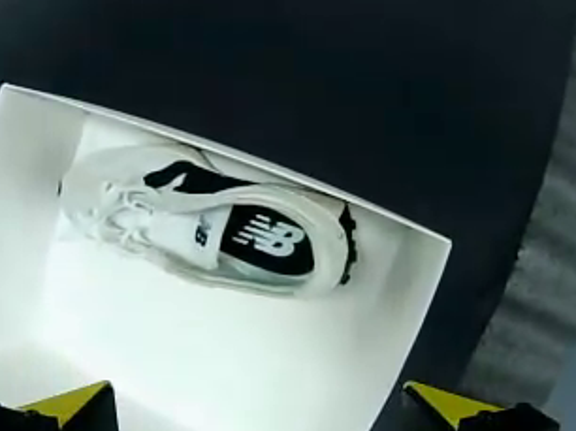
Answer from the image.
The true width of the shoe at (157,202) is 9 cm.
